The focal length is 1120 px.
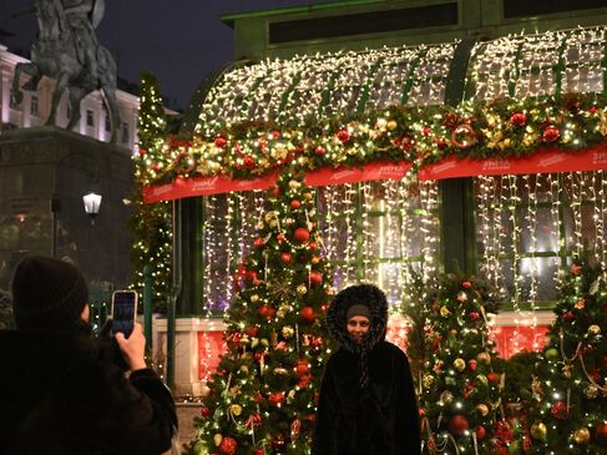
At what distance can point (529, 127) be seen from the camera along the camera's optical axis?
14.4 m

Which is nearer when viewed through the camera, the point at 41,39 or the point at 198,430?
the point at 198,430

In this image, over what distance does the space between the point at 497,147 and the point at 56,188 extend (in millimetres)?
9571

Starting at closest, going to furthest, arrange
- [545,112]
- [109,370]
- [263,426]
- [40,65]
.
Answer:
[109,370], [263,426], [545,112], [40,65]

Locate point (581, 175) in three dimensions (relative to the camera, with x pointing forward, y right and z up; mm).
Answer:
(15113, 3739, 704)

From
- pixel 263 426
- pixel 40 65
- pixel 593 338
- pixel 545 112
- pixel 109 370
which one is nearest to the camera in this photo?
pixel 109 370

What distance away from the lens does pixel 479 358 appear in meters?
10.1

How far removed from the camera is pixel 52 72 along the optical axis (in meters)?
21.9

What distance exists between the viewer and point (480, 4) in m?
17.5

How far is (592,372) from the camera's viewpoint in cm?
915

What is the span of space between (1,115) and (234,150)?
188 ft

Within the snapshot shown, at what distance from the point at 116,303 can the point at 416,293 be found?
7.74 meters

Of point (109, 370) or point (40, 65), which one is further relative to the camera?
point (40, 65)

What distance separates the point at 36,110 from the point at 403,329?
63.0 metres

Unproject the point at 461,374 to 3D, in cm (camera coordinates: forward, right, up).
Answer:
(1010, 142, -132)

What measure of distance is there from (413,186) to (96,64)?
9.71 meters

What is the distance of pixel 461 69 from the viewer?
16.0 meters

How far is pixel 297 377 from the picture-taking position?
10.8m

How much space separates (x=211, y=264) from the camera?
16.9m

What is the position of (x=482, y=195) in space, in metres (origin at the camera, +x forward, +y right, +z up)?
(15.50, 2.48, 0.45)

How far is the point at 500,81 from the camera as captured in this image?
621 inches

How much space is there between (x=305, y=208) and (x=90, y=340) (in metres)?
7.28

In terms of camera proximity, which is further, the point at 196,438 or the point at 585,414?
the point at 196,438
